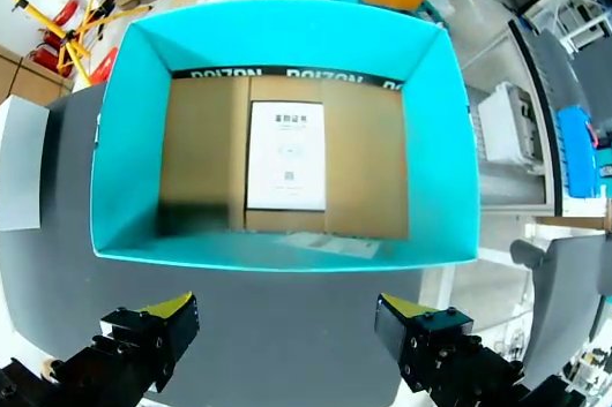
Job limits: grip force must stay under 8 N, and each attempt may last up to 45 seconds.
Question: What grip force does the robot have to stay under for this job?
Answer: 8 N

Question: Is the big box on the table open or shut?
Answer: Open

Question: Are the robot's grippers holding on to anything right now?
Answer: No, both grippers are empty and not touching anything.

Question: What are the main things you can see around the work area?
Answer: A teal box with a cardboard insert and white card, a dark table, two gripper arms, a grey chair

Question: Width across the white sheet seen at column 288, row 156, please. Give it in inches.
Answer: 4.4 in, roughly.

